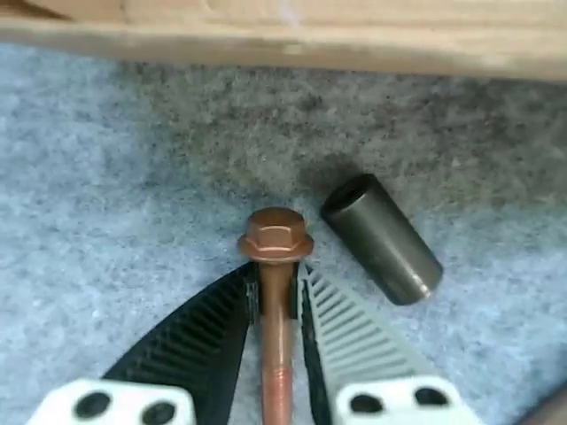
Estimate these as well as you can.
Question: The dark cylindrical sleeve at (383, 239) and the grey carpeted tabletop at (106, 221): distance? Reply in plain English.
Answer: The distance of the dark cylindrical sleeve at (383, 239) from the grey carpeted tabletop at (106, 221) is about 0.073 m.

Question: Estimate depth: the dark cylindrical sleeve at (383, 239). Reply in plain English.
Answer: The range from the camera to the dark cylindrical sleeve at (383, 239) is 0.100 m.

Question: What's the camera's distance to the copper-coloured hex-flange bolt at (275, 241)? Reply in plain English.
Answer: Relative to the camera, the copper-coloured hex-flange bolt at (275, 241) sits at a depth of 0.100 m.

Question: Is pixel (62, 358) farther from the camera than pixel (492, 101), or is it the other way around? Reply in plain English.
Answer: Depth comparison of pixel (62, 358) and pixel (492, 101): the farther is pixel (62, 358).

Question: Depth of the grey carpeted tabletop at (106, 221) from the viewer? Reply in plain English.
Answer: The camera's distance to the grey carpeted tabletop at (106, 221) comes out to 0.109 m.

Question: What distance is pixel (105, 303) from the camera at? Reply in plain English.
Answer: Relative to the camera, pixel (105, 303) sits at a depth of 0.116 m.

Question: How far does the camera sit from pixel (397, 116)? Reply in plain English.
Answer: In this image, the depth of pixel (397, 116) is roughly 0.098 m.

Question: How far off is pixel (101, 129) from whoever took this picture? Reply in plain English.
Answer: Seen from the camera, pixel (101, 129) lies at a depth of 0.100 m.

